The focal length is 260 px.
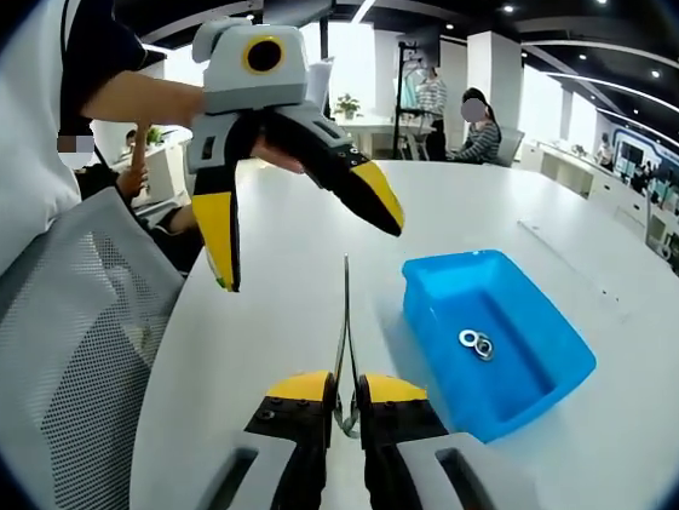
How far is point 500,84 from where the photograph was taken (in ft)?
9.256

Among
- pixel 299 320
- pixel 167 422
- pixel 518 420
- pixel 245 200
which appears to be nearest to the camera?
pixel 518 420

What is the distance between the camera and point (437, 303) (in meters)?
0.244

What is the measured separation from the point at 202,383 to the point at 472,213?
19.34 inches

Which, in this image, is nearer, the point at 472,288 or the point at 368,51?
the point at 472,288

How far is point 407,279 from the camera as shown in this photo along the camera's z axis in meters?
0.217

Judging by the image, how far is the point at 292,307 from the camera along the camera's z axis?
25.2 cm

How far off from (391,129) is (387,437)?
235.7 cm

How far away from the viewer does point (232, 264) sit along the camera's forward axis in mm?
113

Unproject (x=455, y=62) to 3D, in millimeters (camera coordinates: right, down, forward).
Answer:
(1989, -3392, 3189)

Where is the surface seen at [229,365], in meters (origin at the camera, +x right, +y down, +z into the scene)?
(-0.096, 0.094, 0.191)

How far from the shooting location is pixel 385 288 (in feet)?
0.897

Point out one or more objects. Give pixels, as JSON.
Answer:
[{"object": "grey mesh chair", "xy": [69, 350]}]

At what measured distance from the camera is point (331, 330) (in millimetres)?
227

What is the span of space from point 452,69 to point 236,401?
4.987 meters

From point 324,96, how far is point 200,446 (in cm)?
90.6

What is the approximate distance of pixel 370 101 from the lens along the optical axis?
369.7 cm

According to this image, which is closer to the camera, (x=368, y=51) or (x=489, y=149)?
(x=489, y=149)
